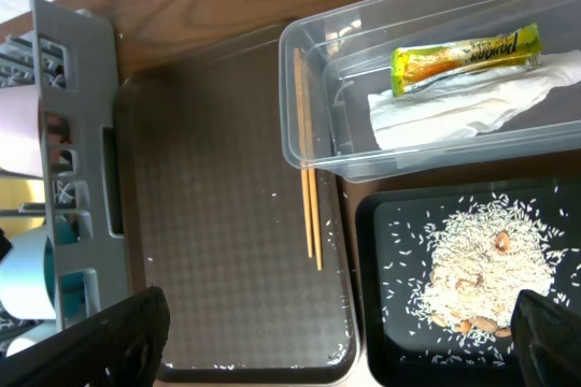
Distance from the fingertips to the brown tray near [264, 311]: 33.8 centimeters.
